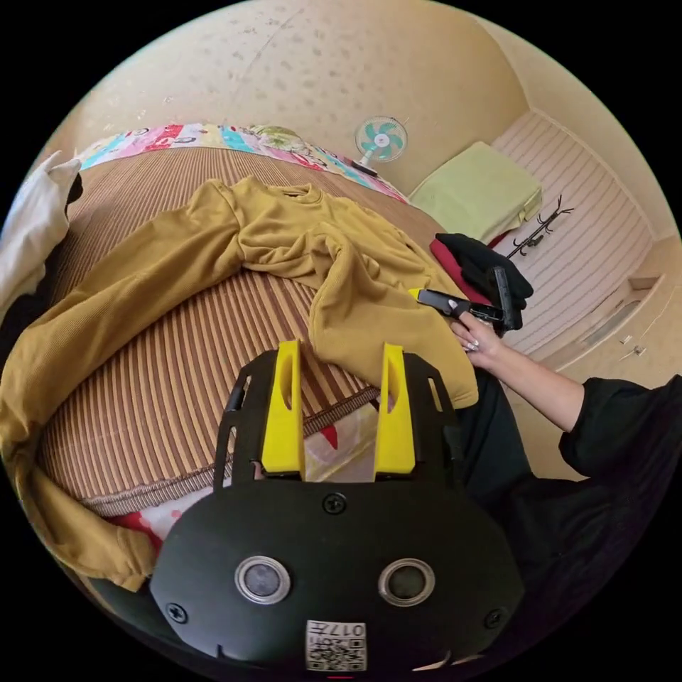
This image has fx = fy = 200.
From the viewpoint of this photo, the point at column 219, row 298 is 0.197 m away.
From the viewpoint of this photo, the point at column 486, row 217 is 1.773 m away.
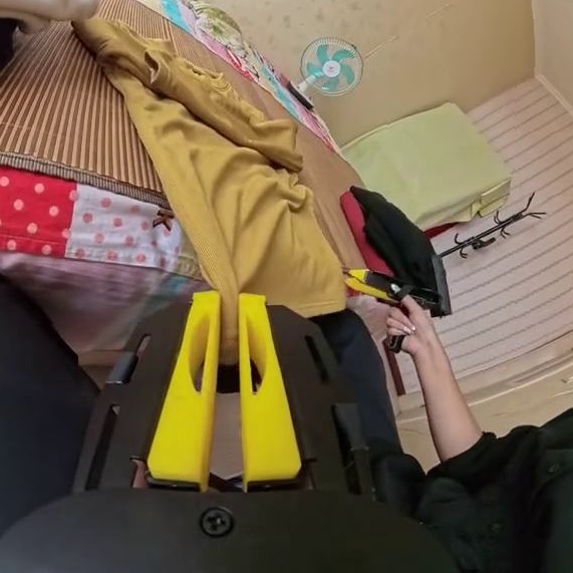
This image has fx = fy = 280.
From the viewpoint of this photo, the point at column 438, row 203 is 2.626 m away.
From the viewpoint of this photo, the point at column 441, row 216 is 2.702 m away.
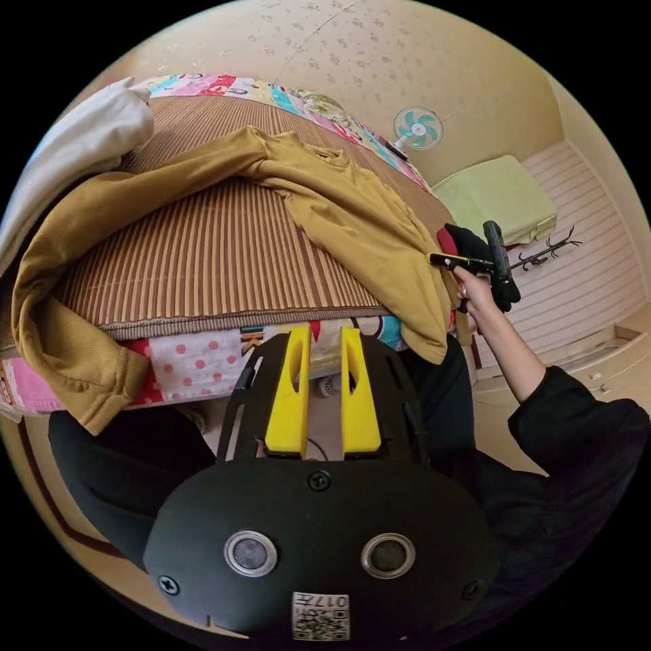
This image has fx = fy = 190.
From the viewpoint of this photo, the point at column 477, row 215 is 1.769 m away.
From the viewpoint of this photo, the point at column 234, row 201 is 0.238 m away.
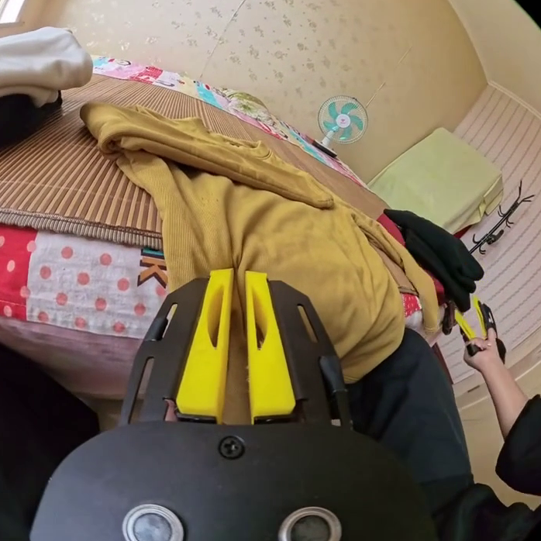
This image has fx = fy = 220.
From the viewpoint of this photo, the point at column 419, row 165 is 2.277 m away.
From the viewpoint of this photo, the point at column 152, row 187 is 0.212 m away.
